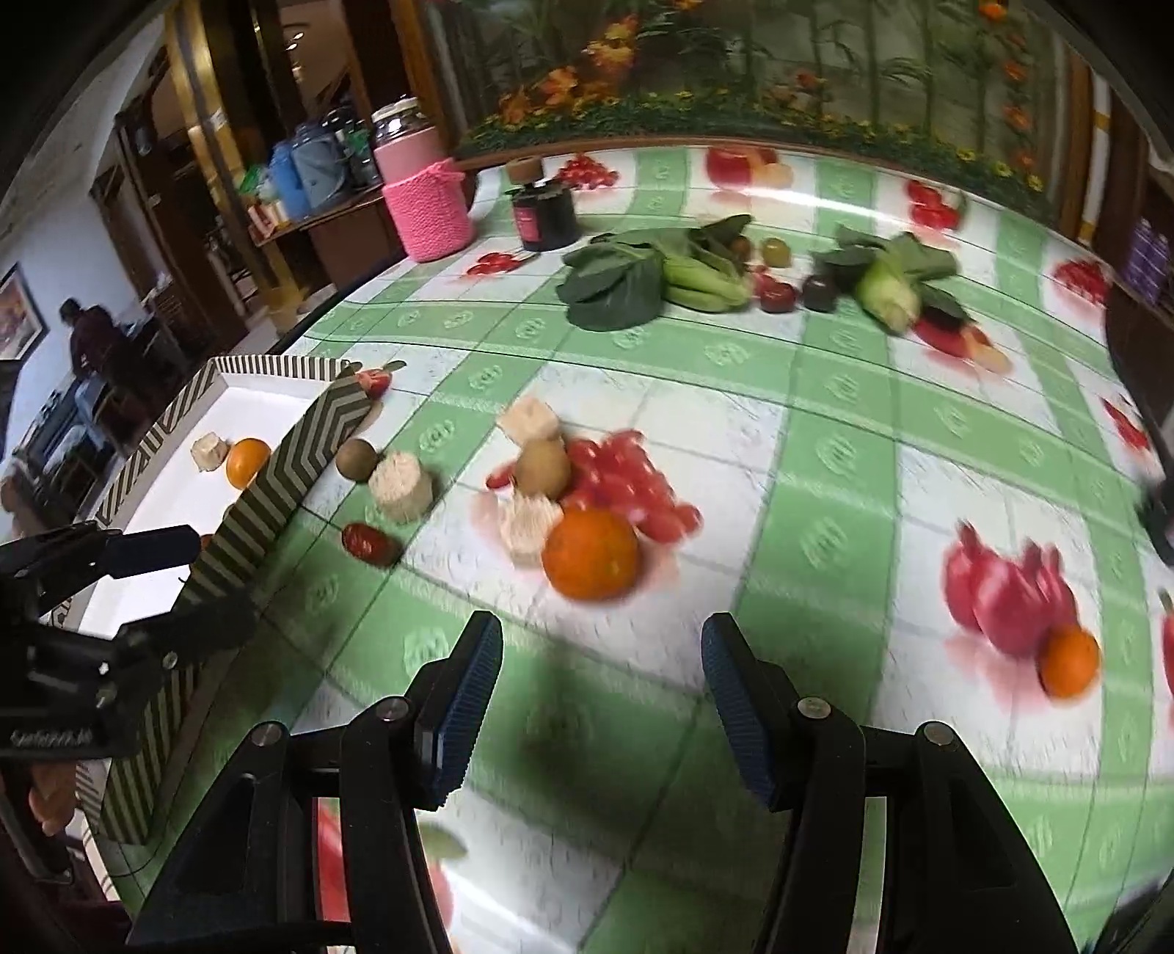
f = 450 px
Input: Trimming the image upward from its lower edge, which of the small orange at (593, 548) or the dark jar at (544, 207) is the first to be trimmed off?
Output: the small orange
Input: A helper must lay a rope straight from the camera to one object. Which requires the shortest rope, the kiwi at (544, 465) or the dark jar?
Output: the kiwi
Input: If a radar at the camera scanned the scene, which of the small orange at (593, 548) or the dark jar would give the longer echo delay?
Output: the dark jar
